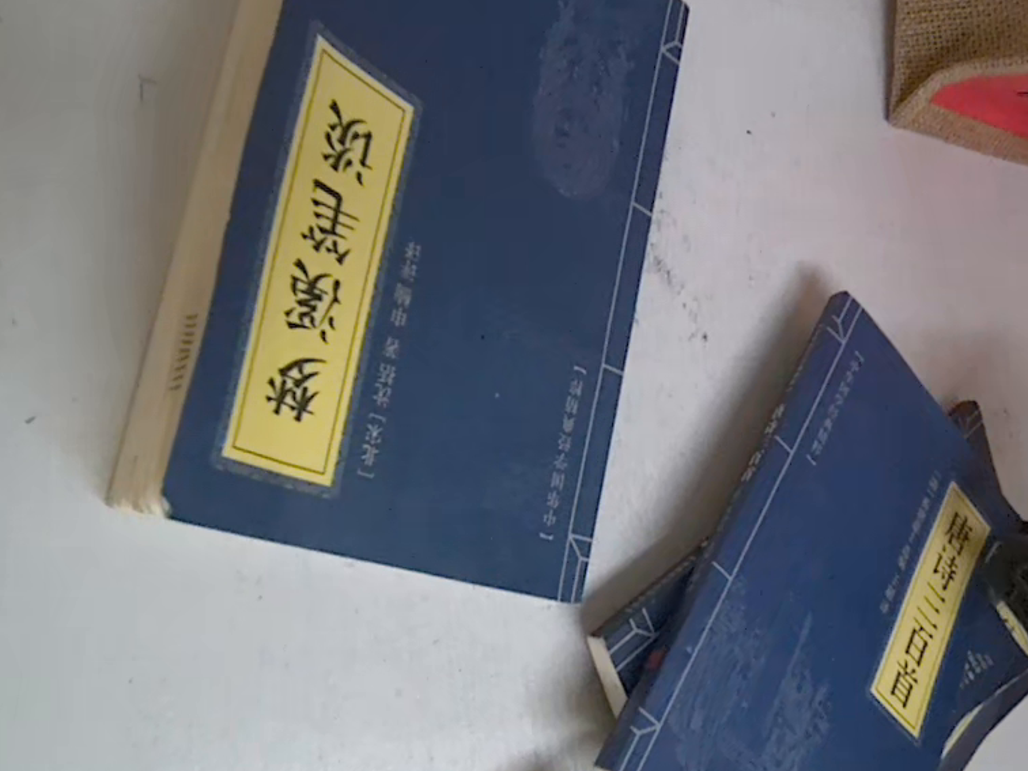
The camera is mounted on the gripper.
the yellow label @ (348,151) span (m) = 0.092
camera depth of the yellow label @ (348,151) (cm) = 21.4
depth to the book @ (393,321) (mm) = 226
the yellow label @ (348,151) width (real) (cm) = 2.7
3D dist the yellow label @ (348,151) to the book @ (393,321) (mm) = 39
